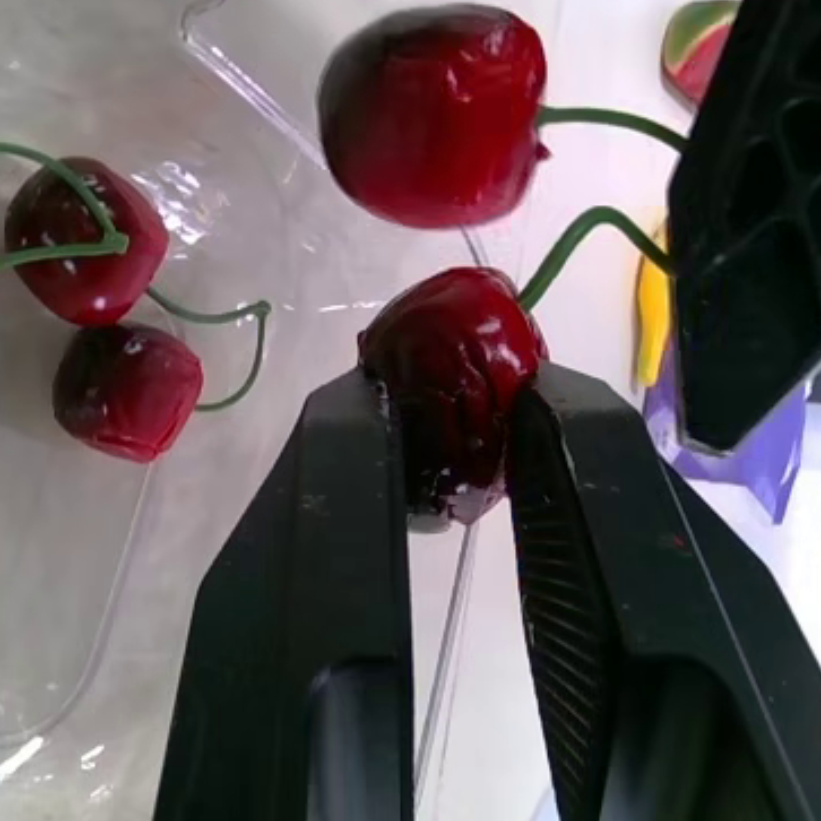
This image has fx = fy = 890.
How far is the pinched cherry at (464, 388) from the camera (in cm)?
9.5
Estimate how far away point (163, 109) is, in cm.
20.9
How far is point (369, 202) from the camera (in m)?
0.114
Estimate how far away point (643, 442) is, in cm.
8.0
